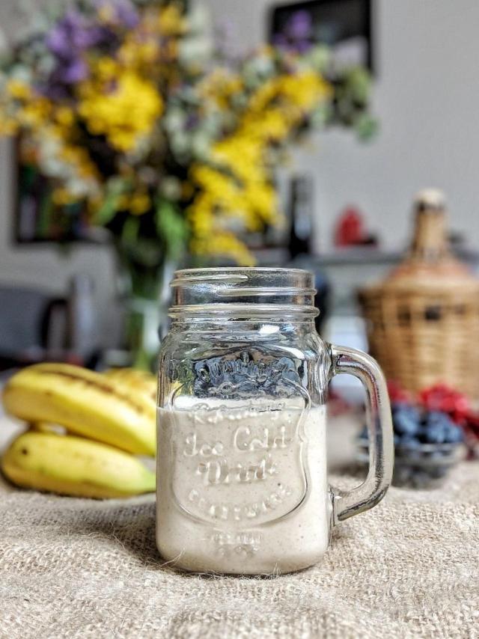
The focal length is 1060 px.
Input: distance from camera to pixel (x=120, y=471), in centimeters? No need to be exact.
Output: Depth: 57 cm.
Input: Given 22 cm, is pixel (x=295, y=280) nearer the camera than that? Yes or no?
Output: no
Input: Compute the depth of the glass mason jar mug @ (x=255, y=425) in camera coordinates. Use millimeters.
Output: It's 459 mm away.
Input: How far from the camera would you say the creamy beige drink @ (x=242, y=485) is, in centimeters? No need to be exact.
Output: It's roughly 46 cm from the lens.
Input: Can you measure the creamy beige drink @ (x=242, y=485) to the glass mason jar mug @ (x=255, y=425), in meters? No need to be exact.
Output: About 0.03 m.
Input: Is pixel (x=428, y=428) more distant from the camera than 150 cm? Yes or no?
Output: no
